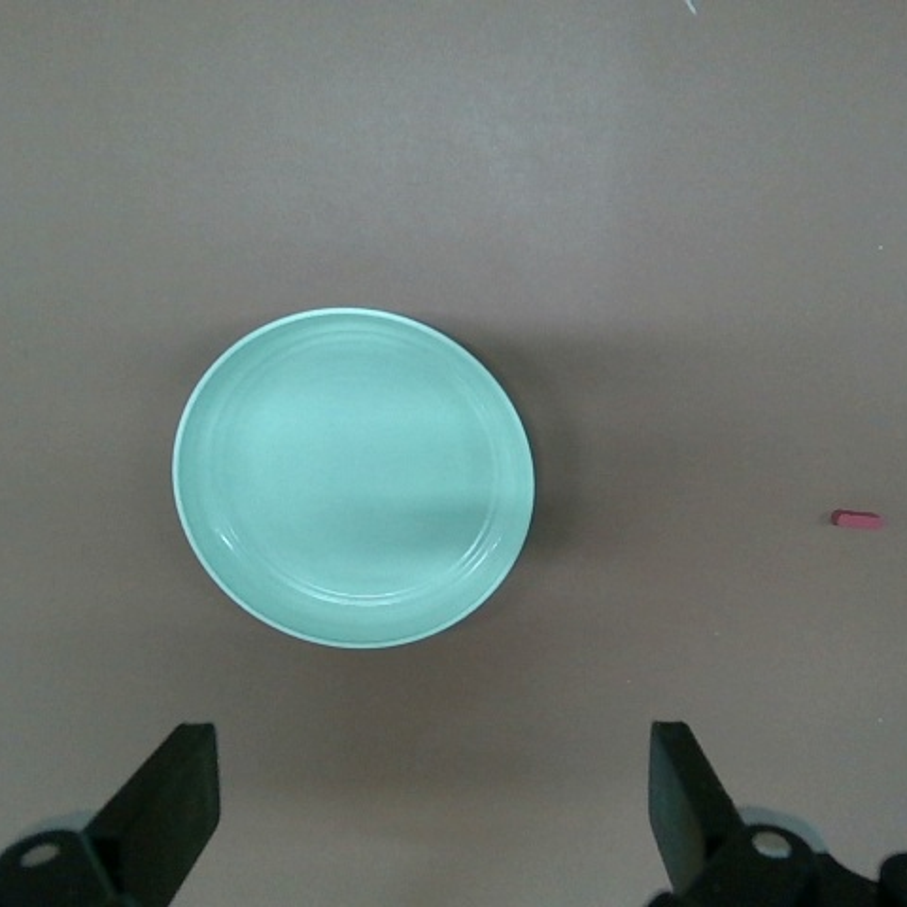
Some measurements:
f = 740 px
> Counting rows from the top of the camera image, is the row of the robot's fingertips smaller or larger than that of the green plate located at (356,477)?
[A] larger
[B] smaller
[A]
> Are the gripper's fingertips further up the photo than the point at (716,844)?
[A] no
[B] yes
[B]
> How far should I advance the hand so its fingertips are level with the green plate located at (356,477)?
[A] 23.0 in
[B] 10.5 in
[B]
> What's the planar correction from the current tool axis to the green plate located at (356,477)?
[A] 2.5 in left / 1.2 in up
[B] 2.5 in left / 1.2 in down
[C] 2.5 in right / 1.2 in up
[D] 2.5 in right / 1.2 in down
[A]
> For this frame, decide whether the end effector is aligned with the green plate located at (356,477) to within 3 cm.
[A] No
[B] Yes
[A]
